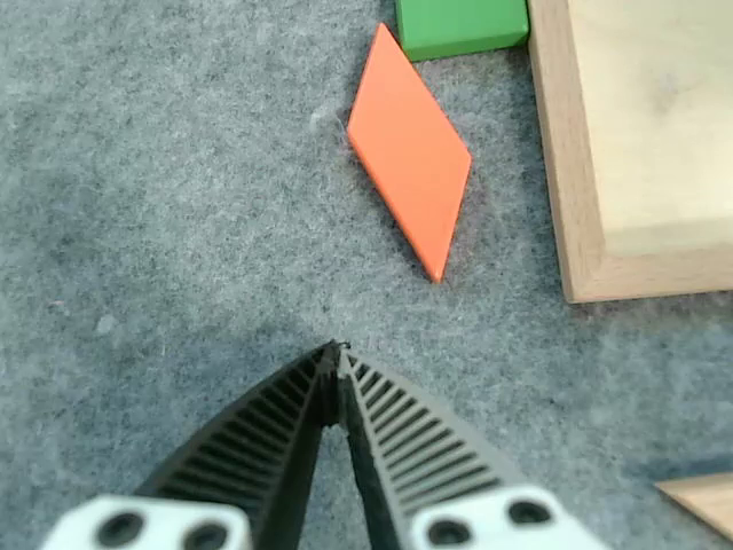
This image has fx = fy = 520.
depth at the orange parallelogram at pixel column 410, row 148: 13.6cm
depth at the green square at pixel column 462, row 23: 14.2cm
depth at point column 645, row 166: 13.3cm
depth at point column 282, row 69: 15.6cm
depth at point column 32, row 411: 15.1cm
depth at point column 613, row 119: 13.7cm
